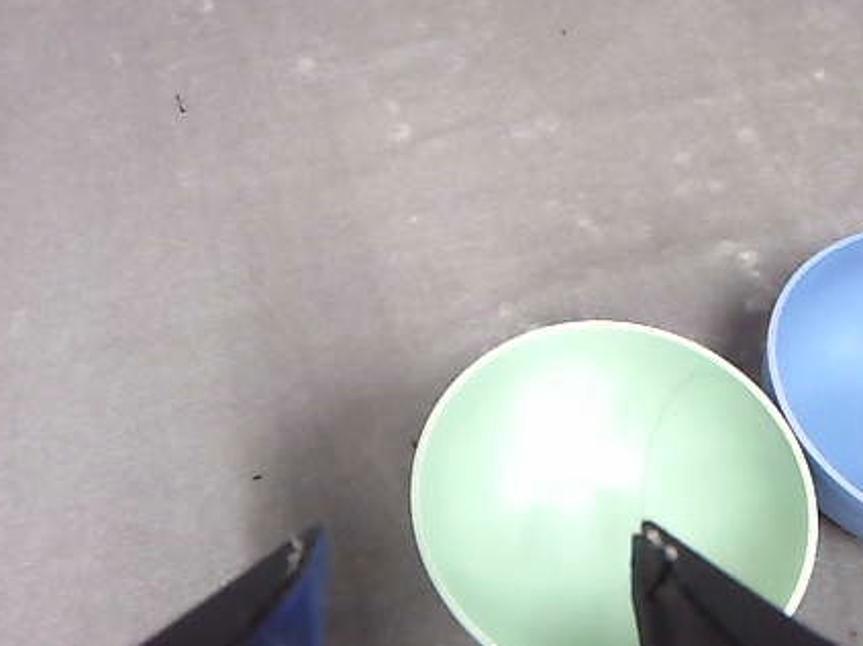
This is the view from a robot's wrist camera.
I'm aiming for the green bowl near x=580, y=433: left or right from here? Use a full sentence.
For alignment with the green bowl near x=580, y=433, the direction of travel is right.
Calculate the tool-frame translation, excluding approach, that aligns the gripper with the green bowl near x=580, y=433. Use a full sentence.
In gripper coordinates, pointing the fingers straight at the green bowl near x=580, y=433 calls for a shift of 0.045 m to the right and 0.101 m down.
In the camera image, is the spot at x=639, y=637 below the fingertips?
Yes.
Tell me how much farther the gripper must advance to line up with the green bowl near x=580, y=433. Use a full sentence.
The along-axis distance from the fingertips to the green bowl near x=580, y=433 works out to 0.264 m.
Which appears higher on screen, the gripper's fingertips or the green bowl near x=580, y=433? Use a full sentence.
In the picture, the green bowl near x=580, y=433 appears higher than the gripper's fingertips.
